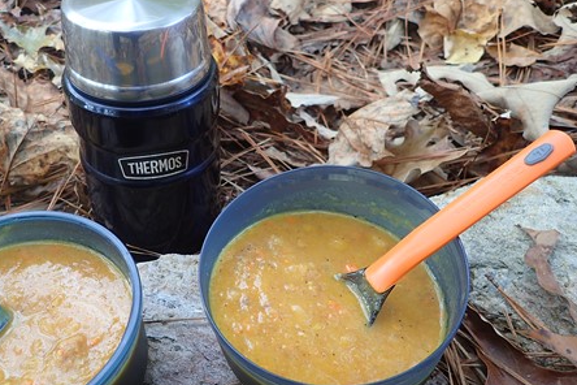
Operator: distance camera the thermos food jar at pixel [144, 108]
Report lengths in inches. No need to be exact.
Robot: 23 in.
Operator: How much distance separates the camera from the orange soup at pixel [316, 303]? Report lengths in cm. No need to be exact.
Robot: 57 cm.
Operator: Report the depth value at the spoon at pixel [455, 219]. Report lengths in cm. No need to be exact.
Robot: 54 cm.
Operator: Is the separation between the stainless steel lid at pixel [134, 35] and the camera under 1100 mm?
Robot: Yes.
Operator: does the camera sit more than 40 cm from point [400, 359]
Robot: Yes.
